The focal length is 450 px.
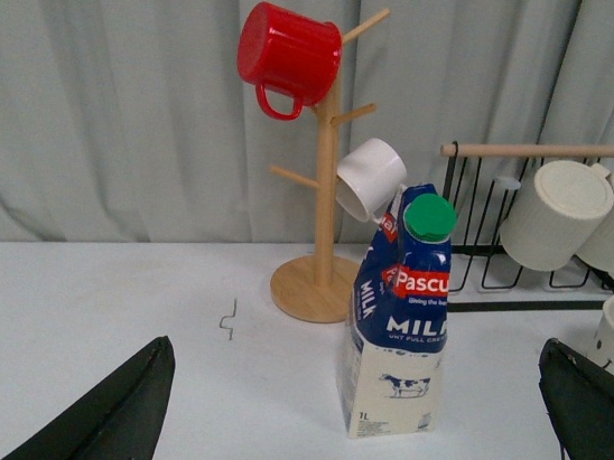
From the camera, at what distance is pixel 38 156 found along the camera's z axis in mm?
538

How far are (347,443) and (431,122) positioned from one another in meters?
0.365

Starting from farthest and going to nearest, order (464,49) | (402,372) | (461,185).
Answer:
(461,185) → (464,49) → (402,372)

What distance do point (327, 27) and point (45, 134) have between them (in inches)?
14.07

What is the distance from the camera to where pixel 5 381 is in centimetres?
41.6

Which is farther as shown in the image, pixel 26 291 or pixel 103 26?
pixel 26 291

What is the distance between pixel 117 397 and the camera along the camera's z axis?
7.6cm

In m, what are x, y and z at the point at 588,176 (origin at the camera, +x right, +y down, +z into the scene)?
(0.280, -0.053, 0.444)

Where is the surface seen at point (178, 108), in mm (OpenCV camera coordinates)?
(-145, -138, 510)

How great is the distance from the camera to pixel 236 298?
528 millimetres

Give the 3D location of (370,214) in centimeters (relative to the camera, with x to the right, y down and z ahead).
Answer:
(6.9, -1.7, 48.7)

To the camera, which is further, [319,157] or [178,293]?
[178,293]

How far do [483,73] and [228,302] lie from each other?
393 millimetres

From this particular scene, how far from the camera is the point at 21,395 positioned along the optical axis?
40.2cm

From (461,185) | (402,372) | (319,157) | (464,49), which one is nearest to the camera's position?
(402,372)

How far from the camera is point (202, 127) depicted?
20.70 inches

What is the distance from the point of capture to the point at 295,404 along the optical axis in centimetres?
39.8

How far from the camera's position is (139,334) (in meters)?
0.472

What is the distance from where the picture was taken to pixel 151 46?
0.471m

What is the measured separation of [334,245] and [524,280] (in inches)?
9.94

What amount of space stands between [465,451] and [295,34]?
1.205ft

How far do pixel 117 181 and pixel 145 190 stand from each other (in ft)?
0.124
